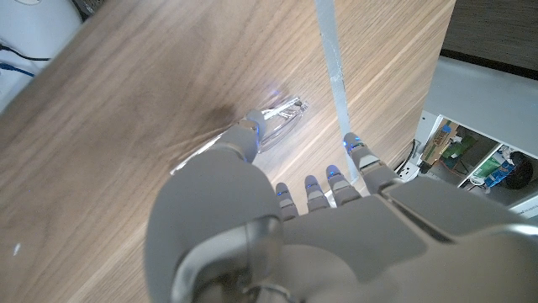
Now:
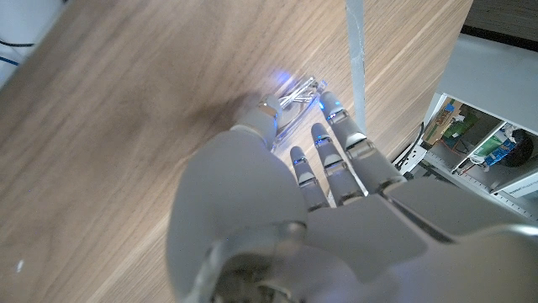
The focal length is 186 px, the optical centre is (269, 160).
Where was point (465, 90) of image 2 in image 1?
[459, 112]
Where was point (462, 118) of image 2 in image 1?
[460, 139]
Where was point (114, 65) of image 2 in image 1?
[116, 74]
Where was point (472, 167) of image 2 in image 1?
[473, 189]
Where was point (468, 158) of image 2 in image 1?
[468, 179]
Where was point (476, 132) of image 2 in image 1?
[474, 153]
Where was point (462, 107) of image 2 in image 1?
[459, 128]
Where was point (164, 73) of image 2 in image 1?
[157, 82]
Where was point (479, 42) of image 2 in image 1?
[472, 68]
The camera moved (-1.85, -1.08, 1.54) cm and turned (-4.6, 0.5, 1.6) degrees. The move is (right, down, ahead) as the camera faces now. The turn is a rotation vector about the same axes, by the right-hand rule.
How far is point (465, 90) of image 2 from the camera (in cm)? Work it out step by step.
Same point in image 1: (459, 112)
Lens distortion: small, but non-square pixels can throw off triangulation
Estimated depth ≈ 120.3 cm
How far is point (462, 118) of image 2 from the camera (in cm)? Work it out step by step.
Same point in image 1: (460, 139)
Lens distortion: small
Corrected for the turn = (460, 139) rotated by (4.6, -0.5, -1.6) degrees = (458, 119)
Shift in x = 458 - 462 = -4 px, too small to triangulate
Estimated depth ≈ 151.8 cm
